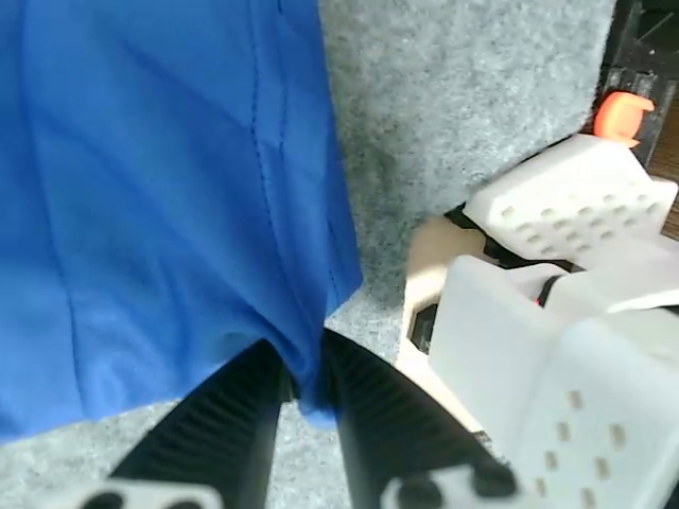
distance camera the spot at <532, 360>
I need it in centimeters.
I'd say 12.3 centimeters.
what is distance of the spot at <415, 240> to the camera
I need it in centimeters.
The spot at <415, 240> sits about 17.5 centimeters away.
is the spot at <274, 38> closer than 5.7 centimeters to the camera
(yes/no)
No
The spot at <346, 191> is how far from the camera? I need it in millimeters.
About 154 millimeters from the camera.
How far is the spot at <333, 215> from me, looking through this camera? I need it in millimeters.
143 millimeters, roughly.
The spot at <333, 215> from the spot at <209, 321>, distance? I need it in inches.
About 1.9 inches.
